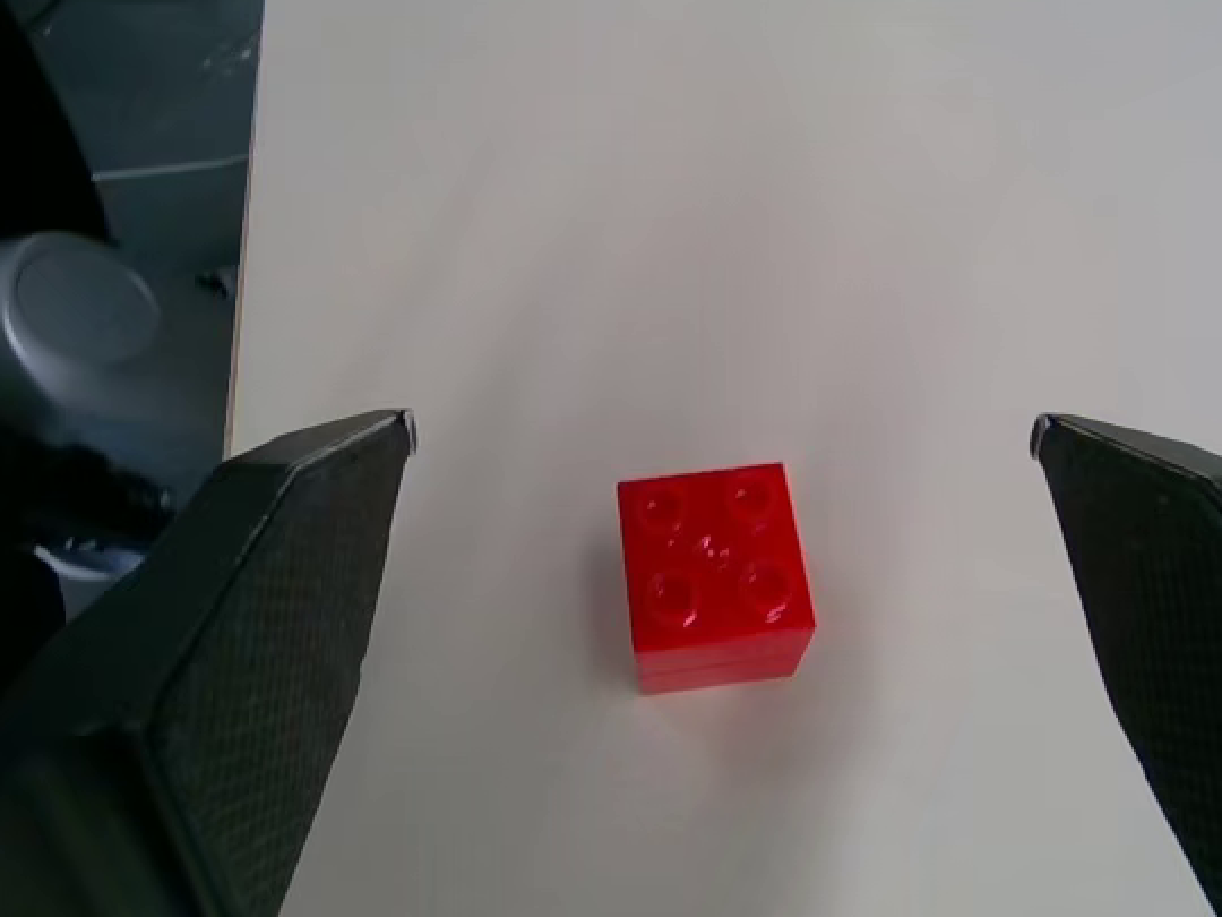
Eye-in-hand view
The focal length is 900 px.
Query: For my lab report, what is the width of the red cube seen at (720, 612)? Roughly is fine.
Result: ~3 centimeters
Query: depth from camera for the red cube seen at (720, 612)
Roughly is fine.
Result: ~15 centimeters
